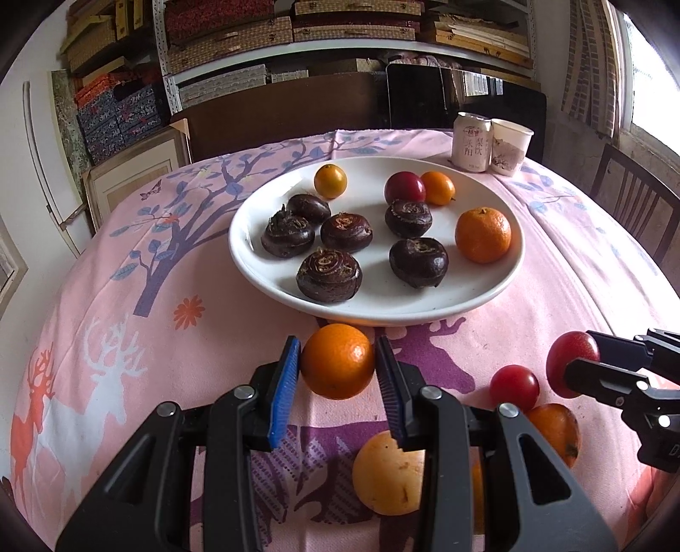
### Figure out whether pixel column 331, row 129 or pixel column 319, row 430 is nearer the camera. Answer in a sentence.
That would be pixel column 319, row 430.

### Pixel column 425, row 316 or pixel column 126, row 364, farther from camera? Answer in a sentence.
My answer is pixel column 126, row 364.

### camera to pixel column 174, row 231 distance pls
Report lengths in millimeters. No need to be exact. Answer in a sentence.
That's 285 mm.

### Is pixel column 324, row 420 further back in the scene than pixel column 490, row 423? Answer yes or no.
Yes

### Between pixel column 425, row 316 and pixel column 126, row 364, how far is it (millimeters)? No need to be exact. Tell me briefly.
Approximately 220 mm.

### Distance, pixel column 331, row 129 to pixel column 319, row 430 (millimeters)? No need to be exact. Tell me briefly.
1111 mm or so.

